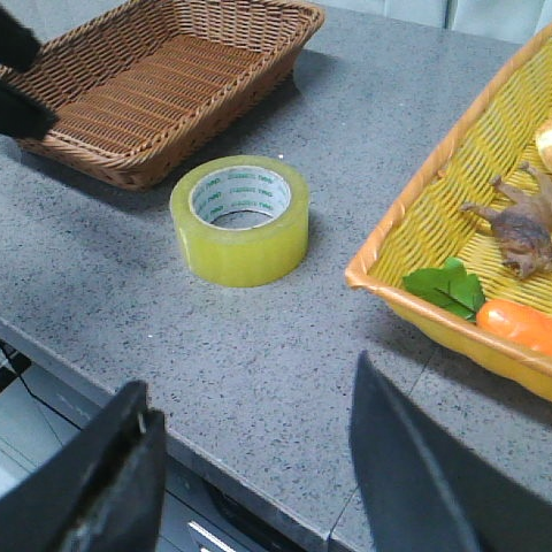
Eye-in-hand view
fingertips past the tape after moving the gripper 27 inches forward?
yes
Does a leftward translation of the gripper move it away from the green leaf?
yes
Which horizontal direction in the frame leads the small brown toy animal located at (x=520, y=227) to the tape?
left
